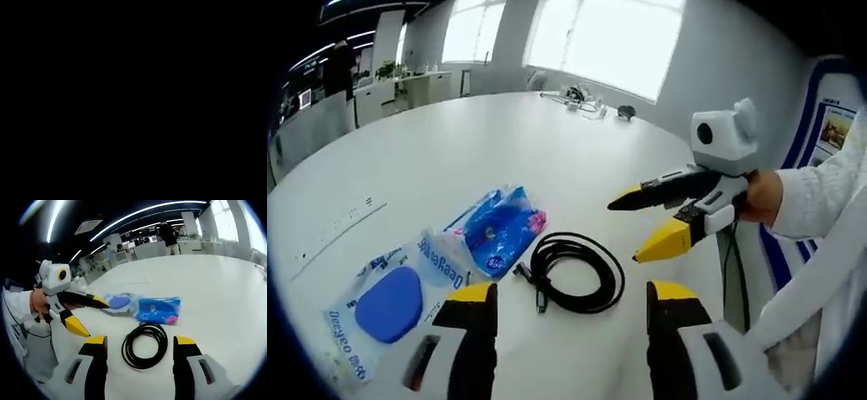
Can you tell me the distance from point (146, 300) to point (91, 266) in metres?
5.454

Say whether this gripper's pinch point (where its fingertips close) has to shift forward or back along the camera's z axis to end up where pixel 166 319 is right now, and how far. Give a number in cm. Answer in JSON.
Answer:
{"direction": "forward", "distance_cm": 9.9}

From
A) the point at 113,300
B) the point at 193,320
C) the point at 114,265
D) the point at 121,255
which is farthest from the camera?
the point at 114,265

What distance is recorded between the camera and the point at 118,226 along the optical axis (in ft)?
12.790

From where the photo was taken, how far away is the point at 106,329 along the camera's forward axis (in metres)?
0.272

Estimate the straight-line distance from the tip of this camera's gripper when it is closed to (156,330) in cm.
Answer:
8.7

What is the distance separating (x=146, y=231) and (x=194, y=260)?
3038 millimetres

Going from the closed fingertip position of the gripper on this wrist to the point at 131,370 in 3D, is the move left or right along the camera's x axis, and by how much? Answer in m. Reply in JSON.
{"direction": "left", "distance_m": 0.028}

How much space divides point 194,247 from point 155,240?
2.542 m

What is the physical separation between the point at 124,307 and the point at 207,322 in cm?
28.2

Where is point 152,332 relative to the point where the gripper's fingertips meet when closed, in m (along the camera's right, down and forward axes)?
(0.023, 0.033, 0.080)

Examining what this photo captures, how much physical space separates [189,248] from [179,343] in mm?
3148

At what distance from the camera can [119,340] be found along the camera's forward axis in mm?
224

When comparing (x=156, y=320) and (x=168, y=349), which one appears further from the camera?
(x=156, y=320)

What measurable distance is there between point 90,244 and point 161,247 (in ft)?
16.809

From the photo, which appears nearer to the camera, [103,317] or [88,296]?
[88,296]

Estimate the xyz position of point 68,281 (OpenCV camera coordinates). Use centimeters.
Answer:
(-17.4, -3.8, 16.4)

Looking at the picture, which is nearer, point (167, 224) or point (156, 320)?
point (156, 320)

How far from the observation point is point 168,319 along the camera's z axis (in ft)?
0.733

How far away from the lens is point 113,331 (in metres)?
0.258

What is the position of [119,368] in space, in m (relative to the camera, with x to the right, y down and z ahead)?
(-0.045, 0.168, 0.151)

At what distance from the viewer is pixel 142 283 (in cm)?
46.6

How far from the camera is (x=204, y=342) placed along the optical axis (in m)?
0.139

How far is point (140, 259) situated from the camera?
1219 mm

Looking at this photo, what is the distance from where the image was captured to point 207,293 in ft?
0.828

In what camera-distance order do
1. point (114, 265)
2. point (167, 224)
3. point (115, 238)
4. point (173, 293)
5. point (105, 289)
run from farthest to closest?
point (115, 238) → point (114, 265) → point (167, 224) → point (105, 289) → point (173, 293)

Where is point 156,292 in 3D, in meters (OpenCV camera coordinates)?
(0.074, -0.018, 0.358)
